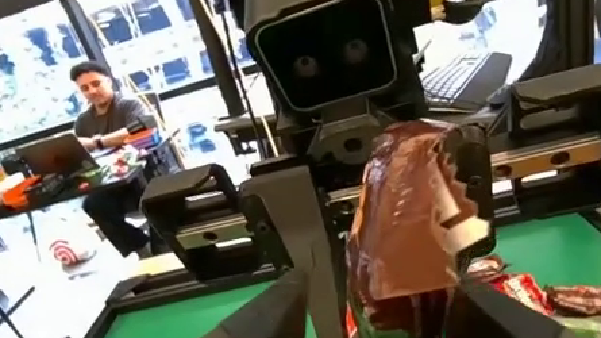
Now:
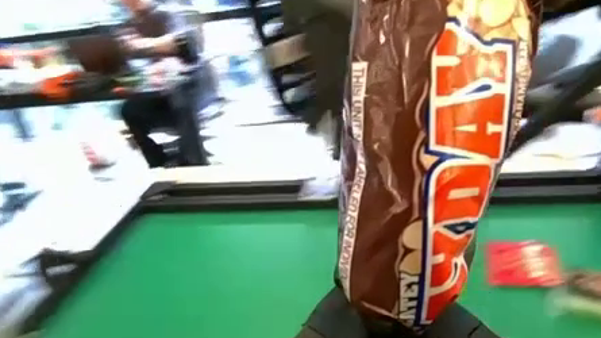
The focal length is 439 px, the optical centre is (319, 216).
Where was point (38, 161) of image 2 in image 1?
[14, 269]
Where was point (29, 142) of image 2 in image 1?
[3, 252]
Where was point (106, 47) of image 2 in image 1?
[59, 150]
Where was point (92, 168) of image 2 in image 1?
[67, 267]
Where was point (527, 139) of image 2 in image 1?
hidden
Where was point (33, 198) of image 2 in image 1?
[12, 308]
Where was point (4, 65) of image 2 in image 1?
out of view
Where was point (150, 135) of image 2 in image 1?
[125, 220]
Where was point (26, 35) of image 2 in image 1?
out of view
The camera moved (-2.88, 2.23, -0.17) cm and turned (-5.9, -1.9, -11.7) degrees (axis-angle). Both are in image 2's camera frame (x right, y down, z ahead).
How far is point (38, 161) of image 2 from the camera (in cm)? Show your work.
Match in image 1: (14, 269)
Lens distortion: small
Without the rotation = (14, 269) rotated by (5.9, 1.9, 11.7) degrees = (35, 163)
Disparity in x = 35 - 38 = -3 px, too small to triangulate
Depth by eye ≈ 323.2 cm
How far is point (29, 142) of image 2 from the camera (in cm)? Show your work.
Match in image 1: (3, 252)
Lens distortion: small
Without the rotation = (3, 252) rotated by (5.9, 1.9, 11.7) degrees = (27, 145)
Disparity in y = 145 - 142 = 3 px, too small to triangulate
Depth by eye ≈ 337.1 cm
